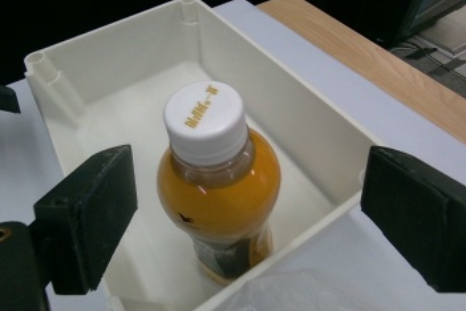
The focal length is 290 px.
camera depth of the cap (mm) ... 101
the cap width estimate (mm) ... 27
